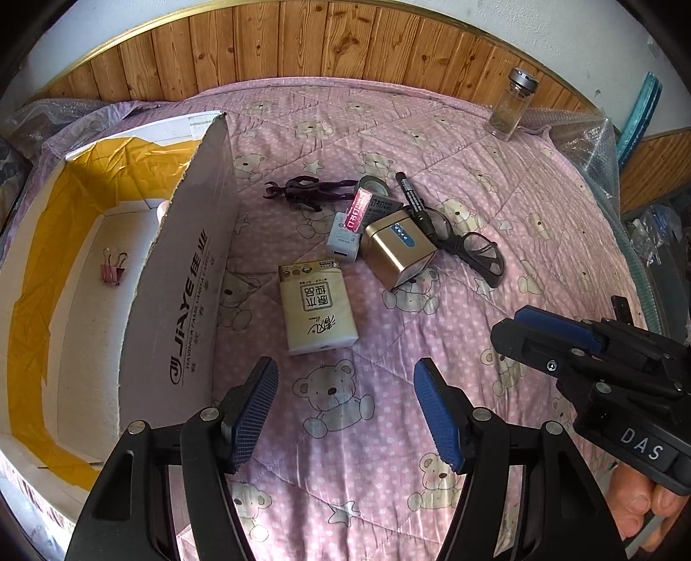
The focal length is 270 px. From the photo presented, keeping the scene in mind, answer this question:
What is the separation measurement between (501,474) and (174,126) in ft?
0.987

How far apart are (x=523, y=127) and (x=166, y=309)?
860 millimetres

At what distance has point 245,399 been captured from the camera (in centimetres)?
8.3

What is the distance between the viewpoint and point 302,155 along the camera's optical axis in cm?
32.2

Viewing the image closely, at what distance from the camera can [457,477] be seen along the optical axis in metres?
0.179

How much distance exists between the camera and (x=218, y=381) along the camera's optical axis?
0.634 ft

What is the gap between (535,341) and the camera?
100mm

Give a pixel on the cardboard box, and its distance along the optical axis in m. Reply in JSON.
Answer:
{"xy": [181, 297], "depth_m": 0.142}

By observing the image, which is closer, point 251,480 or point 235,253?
point 251,480

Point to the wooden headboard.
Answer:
[345, 39]

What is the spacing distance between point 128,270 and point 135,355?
0.654 feet

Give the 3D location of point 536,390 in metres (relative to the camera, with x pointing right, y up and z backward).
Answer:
(0.207, -0.106, -0.218)

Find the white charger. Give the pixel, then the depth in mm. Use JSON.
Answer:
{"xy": [343, 241], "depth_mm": 244}

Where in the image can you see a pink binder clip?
(112, 268)

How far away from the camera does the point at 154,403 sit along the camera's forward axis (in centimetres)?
10.0

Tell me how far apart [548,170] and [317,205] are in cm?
58.3

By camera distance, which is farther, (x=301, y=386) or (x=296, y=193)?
(x=296, y=193)

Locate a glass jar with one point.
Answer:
(513, 103)

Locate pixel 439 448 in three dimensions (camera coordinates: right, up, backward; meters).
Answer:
(0.034, -0.055, -0.078)

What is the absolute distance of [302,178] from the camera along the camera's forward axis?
0.937 feet

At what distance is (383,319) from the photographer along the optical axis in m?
0.236

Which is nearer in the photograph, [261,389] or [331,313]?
[261,389]

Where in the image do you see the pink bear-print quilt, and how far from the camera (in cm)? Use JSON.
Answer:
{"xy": [496, 181], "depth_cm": 36.2}
